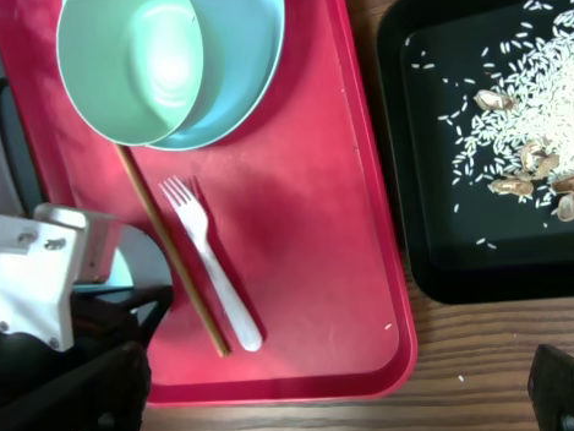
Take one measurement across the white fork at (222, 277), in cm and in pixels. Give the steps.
Real span ≈ 16.1 cm
Endpoints: (171, 178), (259, 348)
Span in pixels = √((259 − 171)² + (348 − 178)²) = 191 px
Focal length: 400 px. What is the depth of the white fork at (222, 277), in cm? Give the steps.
Depth = focal length × real span ÷ span in pixels = 400 × 16.1 ÷ 191 = 33.7 cm
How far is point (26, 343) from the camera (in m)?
0.21
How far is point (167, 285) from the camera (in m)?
0.32
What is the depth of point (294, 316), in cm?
32.8
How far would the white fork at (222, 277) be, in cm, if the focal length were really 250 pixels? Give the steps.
Depth = focal length × real span ÷ span in pixels = 250 × 16.1 ÷ 191 = 21.1 cm
